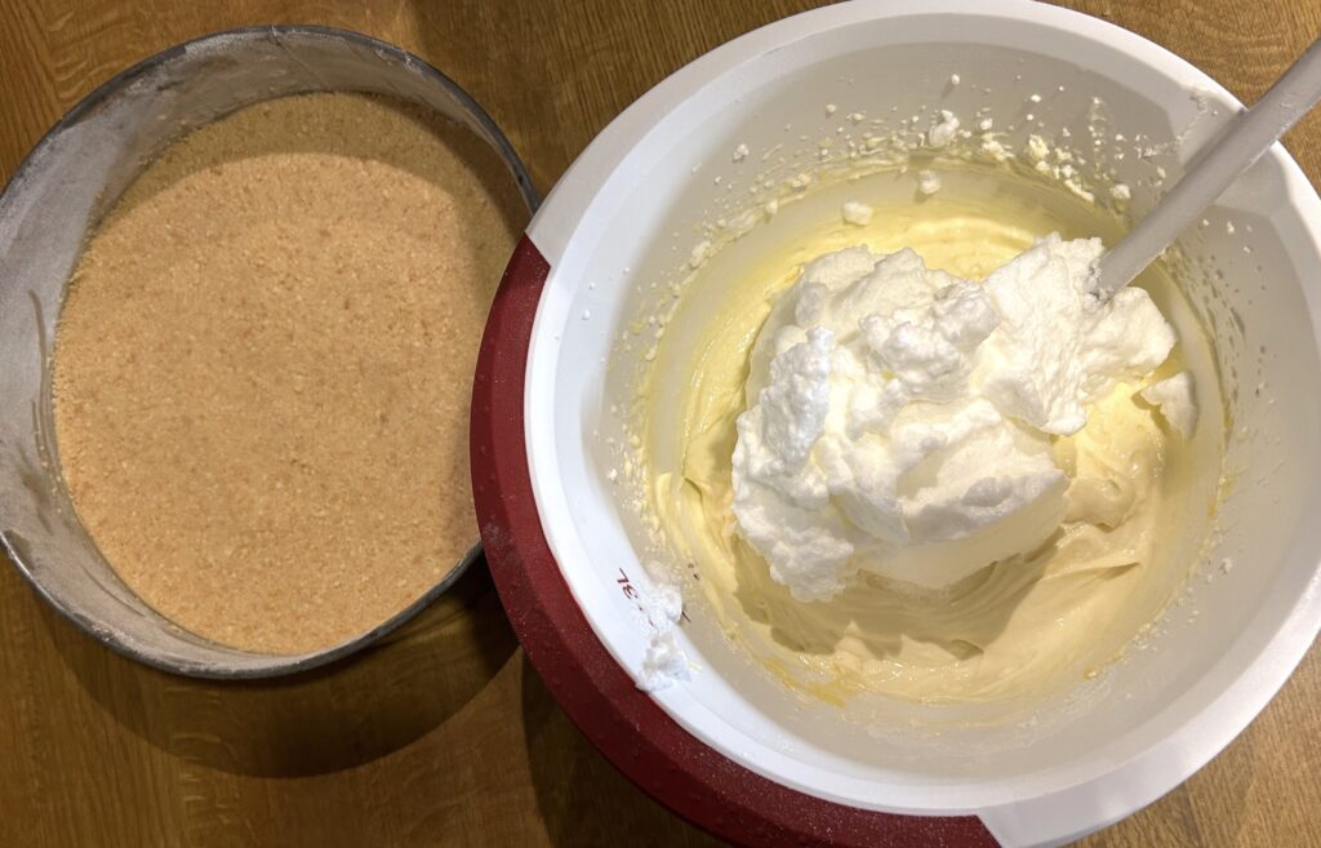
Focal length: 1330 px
which is deeper the graham cracker crumb crust or the dollop of whipped cream

graham cracker crumb crust

Looking at the picture, what's the actual width of the graham cracker crumb crust (millimeters)? Leave out the unit.

220

Width across the yellow cake batter, please. Give it in millimeters. Leave out the unit.

186

